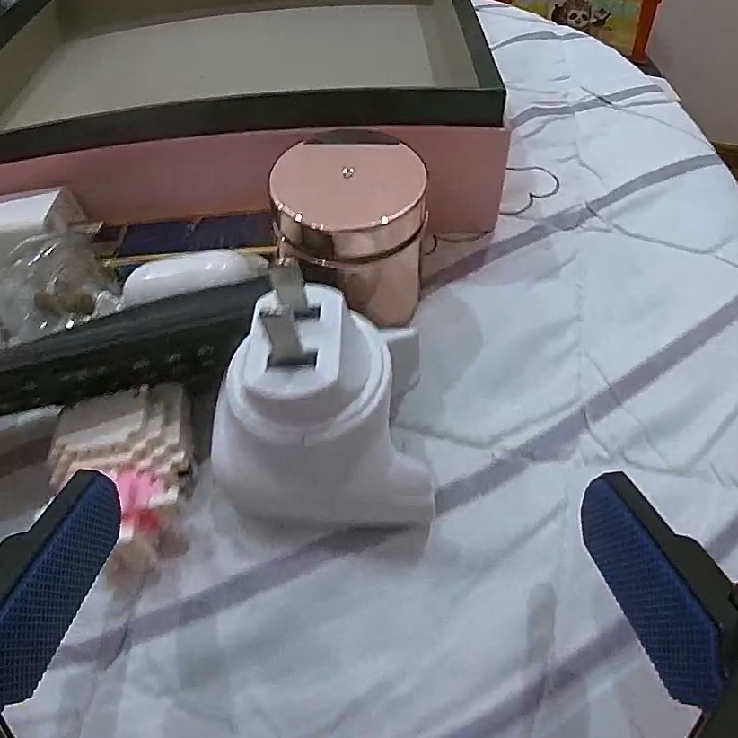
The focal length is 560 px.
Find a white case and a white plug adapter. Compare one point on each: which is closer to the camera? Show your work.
White case: pixel (188, 276), depth ≈ 15.7 cm
White plug adapter: pixel (313, 416), depth ≈ 11.4 cm
Depths: 11.4 < 15.7
Closer: white plug adapter
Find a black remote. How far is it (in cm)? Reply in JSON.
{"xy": [62, 371], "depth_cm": 13.4}
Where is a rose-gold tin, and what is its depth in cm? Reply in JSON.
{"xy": [349, 218], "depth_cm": 14.2}
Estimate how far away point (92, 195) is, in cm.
18.7
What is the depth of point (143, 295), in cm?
15.7
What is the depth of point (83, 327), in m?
0.135
